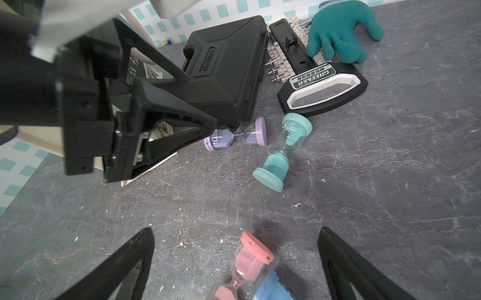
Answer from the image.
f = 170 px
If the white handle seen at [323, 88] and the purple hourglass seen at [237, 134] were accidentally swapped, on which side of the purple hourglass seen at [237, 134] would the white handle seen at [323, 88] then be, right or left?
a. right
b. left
b.

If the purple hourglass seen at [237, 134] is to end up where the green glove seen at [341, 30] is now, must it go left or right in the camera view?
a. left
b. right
b.

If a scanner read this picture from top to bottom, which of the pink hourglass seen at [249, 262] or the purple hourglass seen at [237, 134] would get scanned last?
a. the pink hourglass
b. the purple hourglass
a.

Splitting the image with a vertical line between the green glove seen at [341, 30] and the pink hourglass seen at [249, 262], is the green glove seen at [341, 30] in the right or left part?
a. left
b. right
b.

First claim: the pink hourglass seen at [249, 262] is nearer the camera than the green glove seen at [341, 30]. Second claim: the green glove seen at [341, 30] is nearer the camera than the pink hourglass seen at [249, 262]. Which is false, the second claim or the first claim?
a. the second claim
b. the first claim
a.

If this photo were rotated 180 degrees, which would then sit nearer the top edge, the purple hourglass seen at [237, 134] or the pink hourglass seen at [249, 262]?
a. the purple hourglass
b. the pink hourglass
b.

